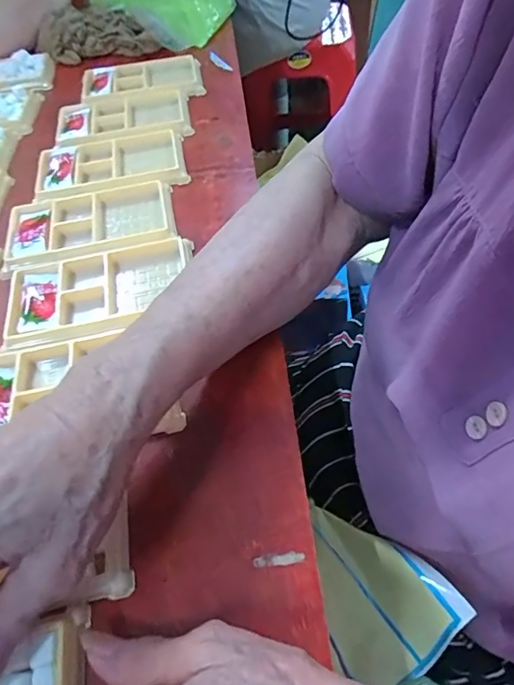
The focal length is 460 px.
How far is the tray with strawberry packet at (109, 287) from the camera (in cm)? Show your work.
Edges: (9, 293), (192, 256)
True size ~ 13.6 cm
Size in the image = sqrt((192 - 9)**2 + (293 - 256)**2) = 187 px
Distance from the camera = focal length * true size / size in the image = 460 * 13.6 / 187 = 33.5 cm
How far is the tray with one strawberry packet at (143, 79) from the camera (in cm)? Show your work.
Edges: (82, 88), (201, 74)
True size ~ 13.3 cm
Size in the image = sqrt((201 - 82)**2 + (88 - 74)**2) = 120 px
Distance from the camera = focal length * true size / size in the image = 460 * 13.3 / 120 = 51.0 cm
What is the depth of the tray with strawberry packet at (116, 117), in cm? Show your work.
Edges: (57, 123), (189, 113)
True size ~ 13.6 cm
Size in the image = sqrt((189 - 57)**2 + (123 - 113)**2) = 132 px
Distance from the camera = focal length * true size / size in the image = 460 * 13.6 / 132 = 47.4 cm
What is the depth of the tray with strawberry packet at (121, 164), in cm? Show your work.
Edges: (37, 172), (184, 155)
True size ~ 13.5 cm
Size in the image = sqrt((184 - 37)**2 + (172 - 155)**2) = 148 px
Distance from the camera = focal length * true size / size in the image = 460 * 13.5 / 148 = 42.0 cm
